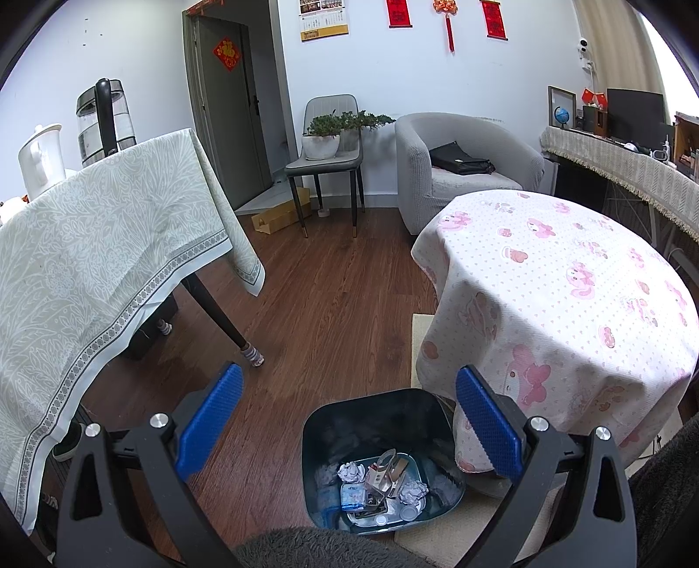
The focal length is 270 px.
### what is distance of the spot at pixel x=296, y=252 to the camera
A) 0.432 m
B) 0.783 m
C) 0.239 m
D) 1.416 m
D) 1.416 m

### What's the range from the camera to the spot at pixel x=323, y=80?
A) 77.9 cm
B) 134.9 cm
B) 134.9 cm

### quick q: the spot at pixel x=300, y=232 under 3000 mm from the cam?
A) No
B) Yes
B) Yes

